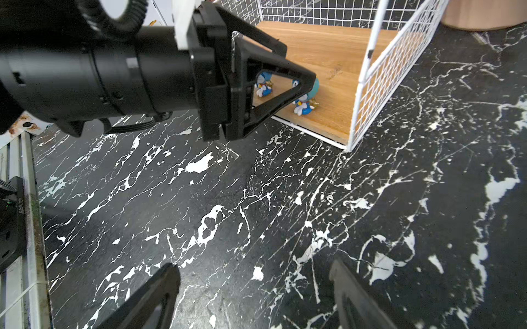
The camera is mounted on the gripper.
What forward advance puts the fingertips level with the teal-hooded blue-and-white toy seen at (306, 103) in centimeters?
It's 16.8 cm.
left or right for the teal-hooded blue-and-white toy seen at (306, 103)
That's right.
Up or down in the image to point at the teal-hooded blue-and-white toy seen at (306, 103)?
Shift up.
